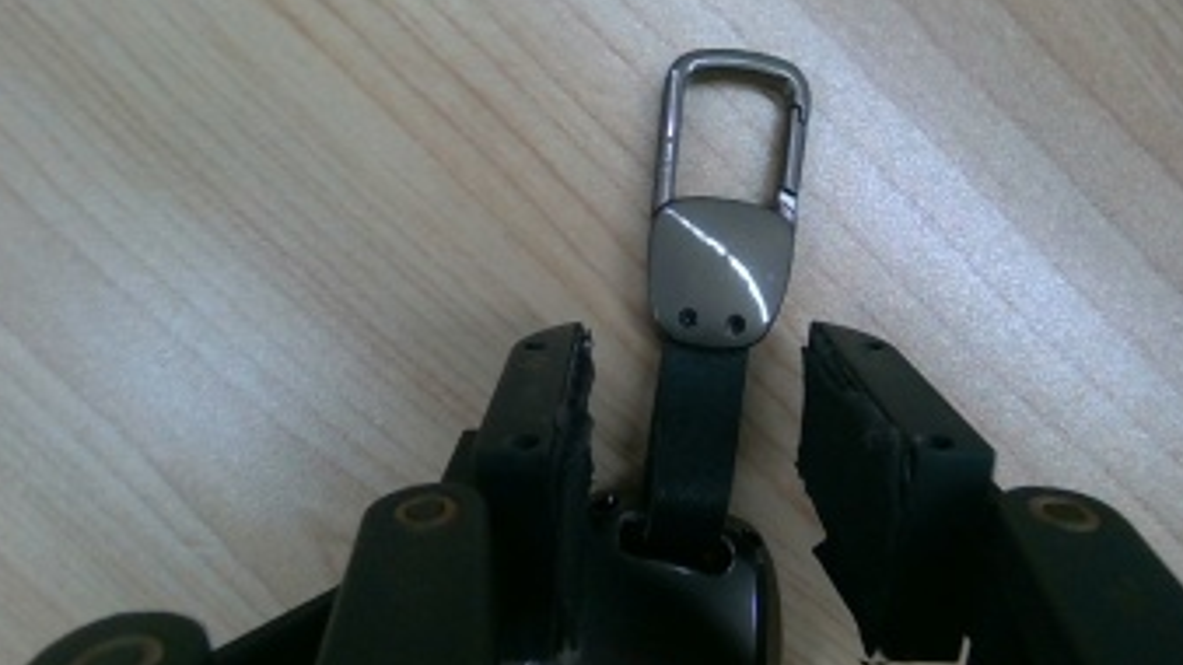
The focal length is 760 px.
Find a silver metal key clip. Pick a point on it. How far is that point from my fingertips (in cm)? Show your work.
Where the fingertips would meet: at (692, 386), depth ≈ 11.2 cm
Silver metal key clip: at (719, 239), depth ≈ 9.6 cm
Ahead = object depth - fingertip depth = 9.6 - 11.2 = -1.6 cm
Right of the fingertips ≈ 0.2 cm
Down from the fingertips ≈ -1.9 cm
Straight-line distance = √(ahead² + right² + down²) = √((-1.6)² + 0.2² + (-1.9)²) = 2.5 cm
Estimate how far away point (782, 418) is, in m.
0.119
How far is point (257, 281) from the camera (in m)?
0.118
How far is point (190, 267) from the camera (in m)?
0.118
